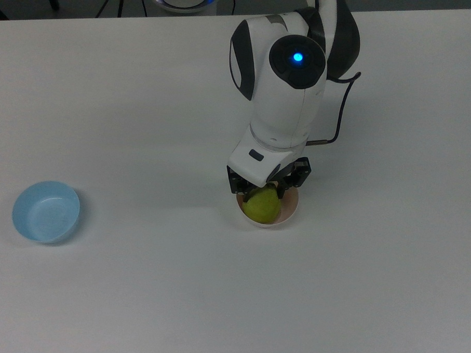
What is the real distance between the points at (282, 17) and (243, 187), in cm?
29.8
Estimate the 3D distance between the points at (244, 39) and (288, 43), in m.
0.08
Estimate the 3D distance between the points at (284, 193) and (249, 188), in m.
0.09
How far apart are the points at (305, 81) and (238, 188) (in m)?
0.29
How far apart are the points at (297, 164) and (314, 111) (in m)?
0.19
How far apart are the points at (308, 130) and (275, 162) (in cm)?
6.3
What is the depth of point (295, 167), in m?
0.77
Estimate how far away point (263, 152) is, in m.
0.65
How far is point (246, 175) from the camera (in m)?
0.65
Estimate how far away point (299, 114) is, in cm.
57.6
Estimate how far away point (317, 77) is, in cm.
54.6
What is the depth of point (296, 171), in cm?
78.3
